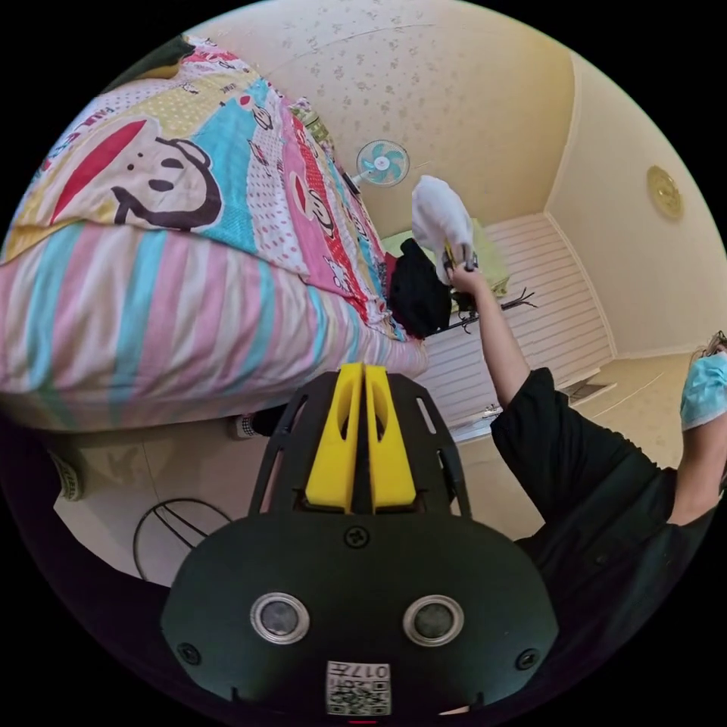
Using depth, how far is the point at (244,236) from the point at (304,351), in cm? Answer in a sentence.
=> The direct distance between the point at (244,236) and the point at (304,351) works out to 16 cm.
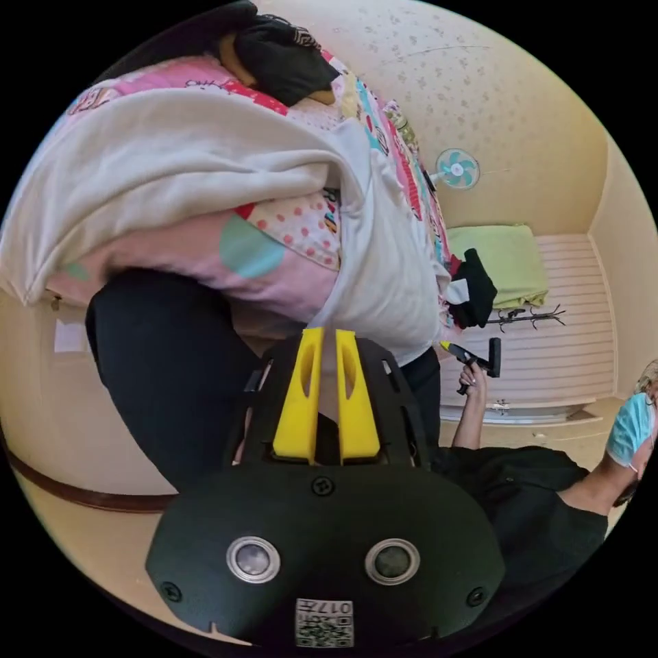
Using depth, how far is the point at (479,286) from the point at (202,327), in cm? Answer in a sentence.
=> The direct distance between the point at (479,286) and the point at (202,327) works out to 111 cm.
